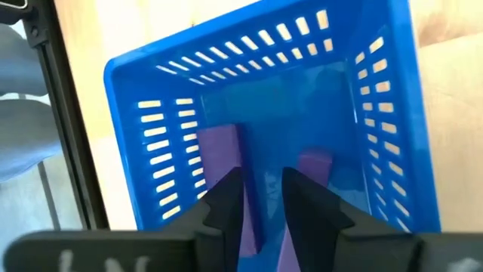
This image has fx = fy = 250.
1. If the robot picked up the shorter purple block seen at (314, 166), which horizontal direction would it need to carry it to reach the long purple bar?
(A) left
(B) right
(A)
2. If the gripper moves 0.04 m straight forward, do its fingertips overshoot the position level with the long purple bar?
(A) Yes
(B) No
(A)
